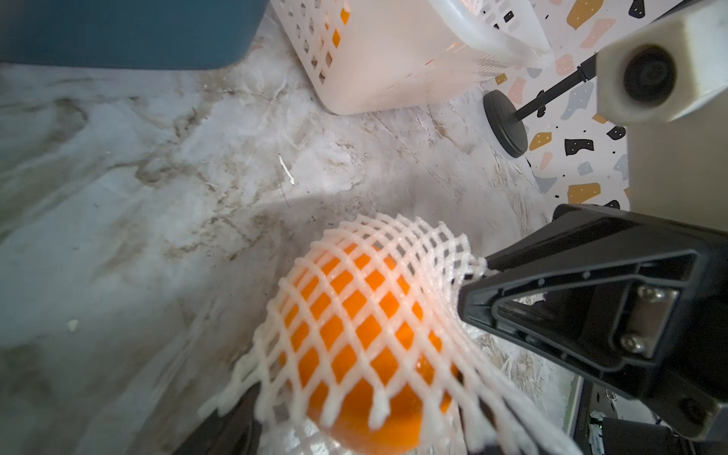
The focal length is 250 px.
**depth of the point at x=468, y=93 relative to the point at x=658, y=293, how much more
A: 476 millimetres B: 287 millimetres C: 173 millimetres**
B

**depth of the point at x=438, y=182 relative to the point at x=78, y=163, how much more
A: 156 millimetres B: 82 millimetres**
A

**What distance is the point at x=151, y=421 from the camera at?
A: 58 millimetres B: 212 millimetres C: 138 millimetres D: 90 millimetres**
D

